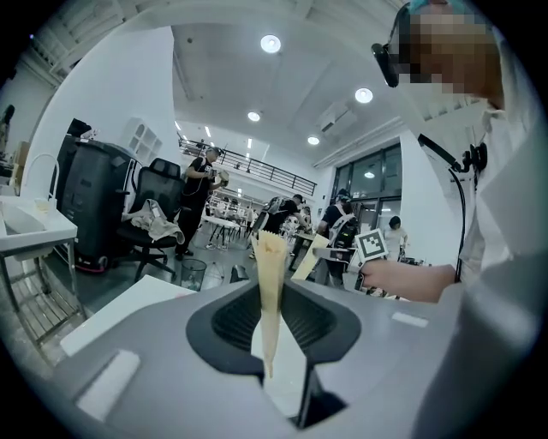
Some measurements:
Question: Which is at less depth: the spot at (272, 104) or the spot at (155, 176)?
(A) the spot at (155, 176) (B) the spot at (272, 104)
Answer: (A) the spot at (155, 176)

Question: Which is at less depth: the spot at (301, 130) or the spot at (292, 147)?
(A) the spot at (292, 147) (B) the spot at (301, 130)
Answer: (B) the spot at (301, 130)

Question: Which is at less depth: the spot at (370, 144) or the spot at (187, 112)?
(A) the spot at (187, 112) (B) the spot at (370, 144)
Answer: (B) the spot at (370, 144)

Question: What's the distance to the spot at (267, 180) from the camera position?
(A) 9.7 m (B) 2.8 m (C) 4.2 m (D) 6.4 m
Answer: (D) 6.4 m

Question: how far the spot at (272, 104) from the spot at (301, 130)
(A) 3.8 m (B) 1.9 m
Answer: (B) 1.9 m

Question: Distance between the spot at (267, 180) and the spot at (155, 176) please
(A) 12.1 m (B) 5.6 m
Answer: (B) 5.6 m

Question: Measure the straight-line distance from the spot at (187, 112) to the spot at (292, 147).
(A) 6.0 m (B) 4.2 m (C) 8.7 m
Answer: (A) 6.0 m

